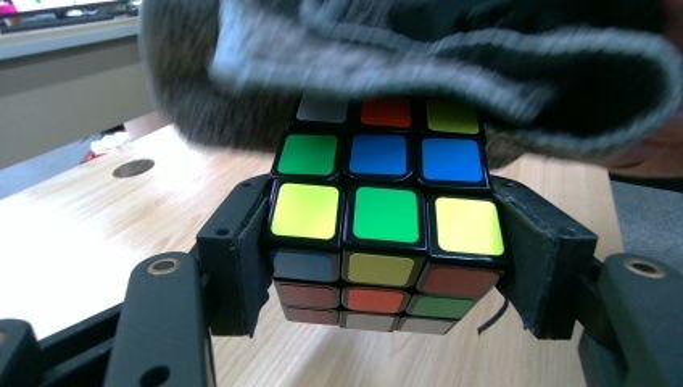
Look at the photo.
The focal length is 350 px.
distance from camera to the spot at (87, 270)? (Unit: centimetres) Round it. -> around 29 cm
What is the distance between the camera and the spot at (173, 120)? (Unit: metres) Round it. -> around 0.13 m
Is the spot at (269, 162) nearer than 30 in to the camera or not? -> yep
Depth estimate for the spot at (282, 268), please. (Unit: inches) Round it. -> around 4 in
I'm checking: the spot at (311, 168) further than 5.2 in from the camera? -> nope
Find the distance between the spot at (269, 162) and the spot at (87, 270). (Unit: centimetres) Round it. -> around 21 cm
